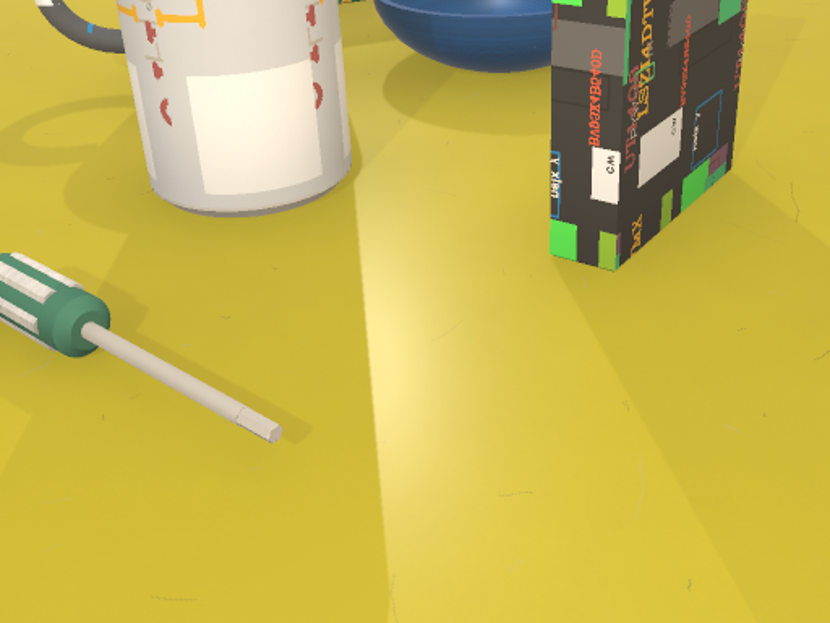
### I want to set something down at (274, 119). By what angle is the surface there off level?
90 deg

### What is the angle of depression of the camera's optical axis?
30 deg

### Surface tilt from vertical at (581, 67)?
0 deg

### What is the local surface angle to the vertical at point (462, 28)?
15 deg

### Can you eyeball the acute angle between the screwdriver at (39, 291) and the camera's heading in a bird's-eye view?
46 deg

